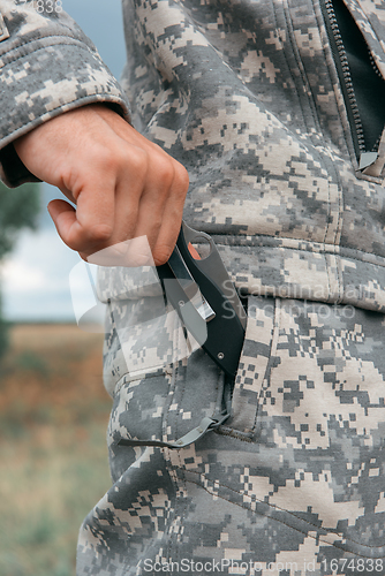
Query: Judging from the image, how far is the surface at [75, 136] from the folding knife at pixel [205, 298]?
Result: 134 mm
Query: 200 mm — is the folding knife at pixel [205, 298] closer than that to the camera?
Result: no
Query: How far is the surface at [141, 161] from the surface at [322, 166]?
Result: 160 mm
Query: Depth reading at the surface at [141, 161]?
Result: 349 mm
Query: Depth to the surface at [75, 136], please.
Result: 358 mm
